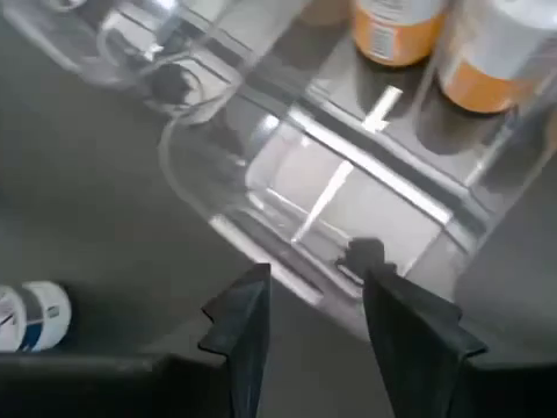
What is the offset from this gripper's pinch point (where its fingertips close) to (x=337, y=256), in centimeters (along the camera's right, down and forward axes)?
(3.2, 1.6, 17.1)

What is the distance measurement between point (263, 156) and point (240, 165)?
0.067ft

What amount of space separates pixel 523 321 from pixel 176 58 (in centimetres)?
33.8

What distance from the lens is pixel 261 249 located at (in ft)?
0.647

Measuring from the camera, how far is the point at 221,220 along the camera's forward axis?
0.654 feet

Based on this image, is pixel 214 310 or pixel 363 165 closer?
pixel 214 310

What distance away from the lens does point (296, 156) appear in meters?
0.295

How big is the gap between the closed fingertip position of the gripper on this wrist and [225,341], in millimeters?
52

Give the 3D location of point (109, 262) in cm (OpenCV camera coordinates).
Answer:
(-14.3, 4.6, 31.8)

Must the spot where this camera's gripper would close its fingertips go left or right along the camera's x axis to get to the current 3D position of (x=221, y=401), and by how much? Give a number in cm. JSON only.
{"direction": "left", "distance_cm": 2.0}

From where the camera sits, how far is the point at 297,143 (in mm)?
296

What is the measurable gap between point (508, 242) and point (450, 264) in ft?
0.139

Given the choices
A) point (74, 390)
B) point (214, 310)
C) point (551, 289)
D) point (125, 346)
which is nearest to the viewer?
point (74, 390)

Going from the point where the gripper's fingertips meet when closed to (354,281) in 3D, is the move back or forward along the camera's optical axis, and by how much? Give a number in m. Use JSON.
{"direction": "forward", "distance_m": 0.167}

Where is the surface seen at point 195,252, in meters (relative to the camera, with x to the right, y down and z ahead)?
(-0.067, 0.035, 0.304)

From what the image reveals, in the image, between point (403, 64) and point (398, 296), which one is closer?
point (398, 296)

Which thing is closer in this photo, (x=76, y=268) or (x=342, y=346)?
(x=342, y=346)

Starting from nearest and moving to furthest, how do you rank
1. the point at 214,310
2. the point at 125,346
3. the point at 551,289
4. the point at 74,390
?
the point at 74,390 → the point at 214,310 → the point at 551,289 → the point at 125,346

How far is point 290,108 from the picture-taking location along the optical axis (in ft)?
0.988

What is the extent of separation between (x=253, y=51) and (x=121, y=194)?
16.5cm

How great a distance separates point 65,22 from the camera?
36.0cm

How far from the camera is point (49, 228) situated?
334 mm

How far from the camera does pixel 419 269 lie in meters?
0.268

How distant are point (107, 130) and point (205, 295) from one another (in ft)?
0.561

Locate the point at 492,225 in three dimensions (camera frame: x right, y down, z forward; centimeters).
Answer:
(15.1, 1.2, 26.3)

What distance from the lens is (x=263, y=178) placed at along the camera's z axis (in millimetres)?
298

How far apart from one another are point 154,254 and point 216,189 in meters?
0.074
